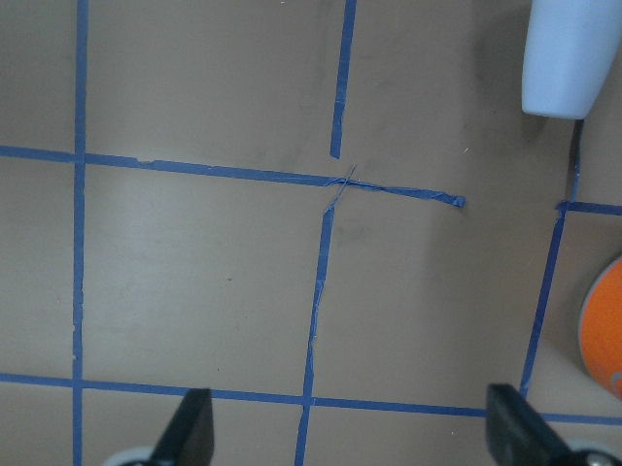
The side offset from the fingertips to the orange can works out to 26.3 centimetres right.
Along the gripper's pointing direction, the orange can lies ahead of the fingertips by 27.2 centimetres.
